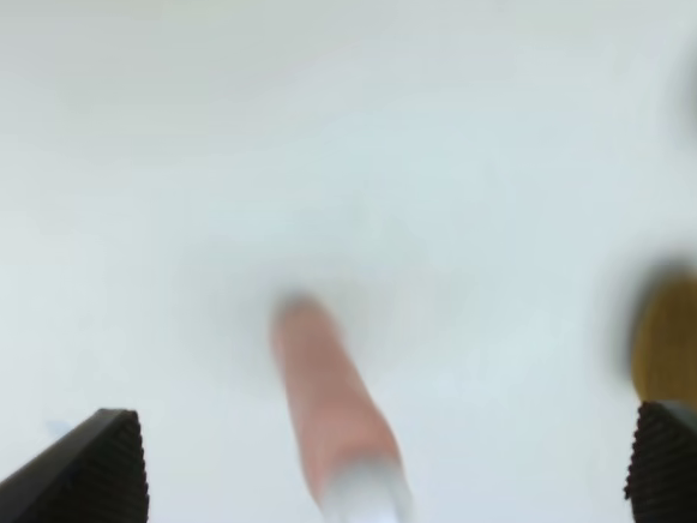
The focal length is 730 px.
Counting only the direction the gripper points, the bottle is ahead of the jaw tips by 60mm.
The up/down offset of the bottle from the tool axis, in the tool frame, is 65mm down.
